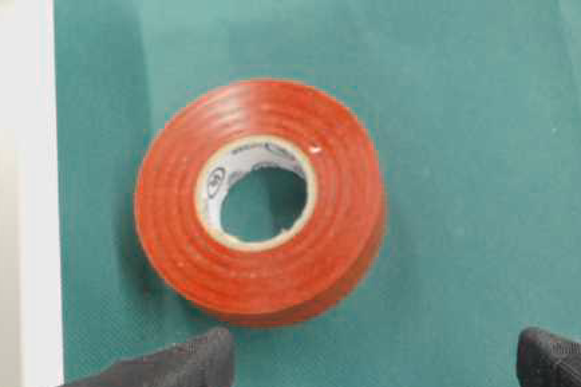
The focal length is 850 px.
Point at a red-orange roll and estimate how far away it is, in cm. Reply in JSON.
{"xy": [248, 126], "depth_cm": 25.6}
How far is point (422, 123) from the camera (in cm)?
27.1
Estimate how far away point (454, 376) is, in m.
0.249
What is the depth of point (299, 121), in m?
0.254
